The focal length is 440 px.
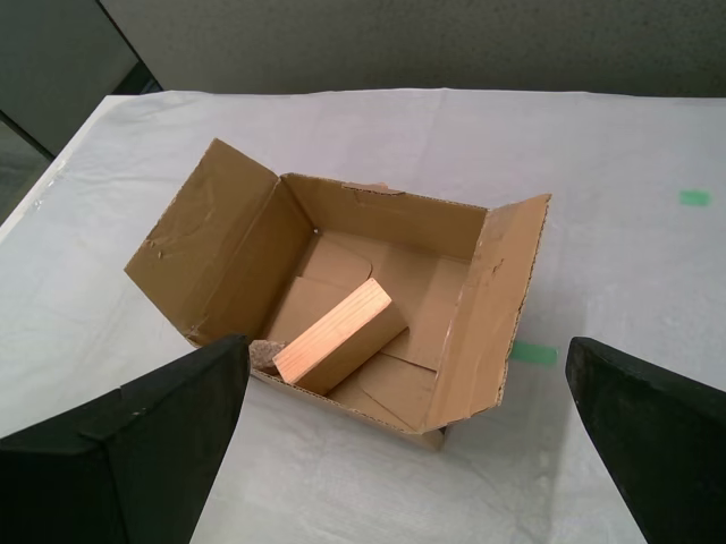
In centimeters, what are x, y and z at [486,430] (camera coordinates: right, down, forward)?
(10.4, 13.9, 39.4)

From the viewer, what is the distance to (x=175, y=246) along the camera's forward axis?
39.0cm

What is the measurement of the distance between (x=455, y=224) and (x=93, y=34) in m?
2.183

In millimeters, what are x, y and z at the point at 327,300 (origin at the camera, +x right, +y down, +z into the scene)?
(-48, 29, 493)

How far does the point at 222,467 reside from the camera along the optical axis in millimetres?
435

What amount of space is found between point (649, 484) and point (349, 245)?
45.6 centimetres

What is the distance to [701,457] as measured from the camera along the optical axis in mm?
69

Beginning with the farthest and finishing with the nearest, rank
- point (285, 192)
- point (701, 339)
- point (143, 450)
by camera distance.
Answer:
point (285, 192)
point (701, 339)
point (143, 450)

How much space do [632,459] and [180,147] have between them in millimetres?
775

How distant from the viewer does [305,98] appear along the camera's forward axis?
71.4 centimetres

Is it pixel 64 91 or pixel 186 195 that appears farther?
pixel 64 91

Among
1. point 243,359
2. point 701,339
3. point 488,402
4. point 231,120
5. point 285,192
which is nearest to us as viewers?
point 243,359

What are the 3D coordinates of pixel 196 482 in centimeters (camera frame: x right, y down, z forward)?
(-3.2, 3.9, 8.2)

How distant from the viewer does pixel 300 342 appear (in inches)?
16.14

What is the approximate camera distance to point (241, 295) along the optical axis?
45.4 centimetres

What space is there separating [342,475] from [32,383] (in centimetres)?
42.7

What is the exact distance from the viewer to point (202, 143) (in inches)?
28.14

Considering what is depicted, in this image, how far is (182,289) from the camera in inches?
15.48

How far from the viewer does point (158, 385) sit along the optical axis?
0.247ft

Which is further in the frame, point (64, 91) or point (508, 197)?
point (64, 91)

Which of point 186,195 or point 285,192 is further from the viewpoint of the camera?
point 285,192

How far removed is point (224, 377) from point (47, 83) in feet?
7.550

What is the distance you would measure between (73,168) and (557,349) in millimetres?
830
